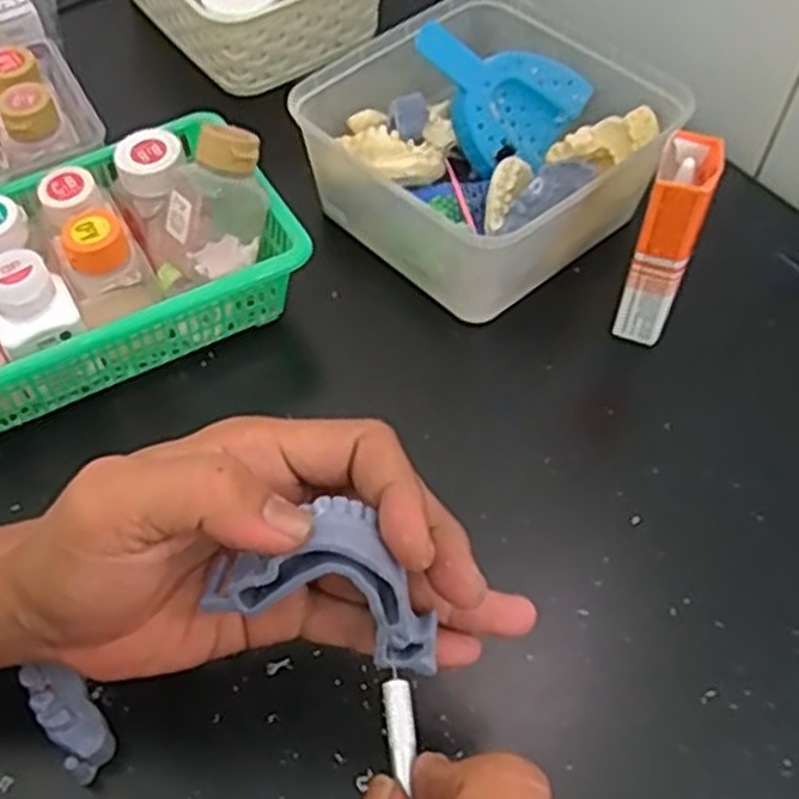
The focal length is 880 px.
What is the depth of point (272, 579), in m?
0.28
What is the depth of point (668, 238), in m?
0.42
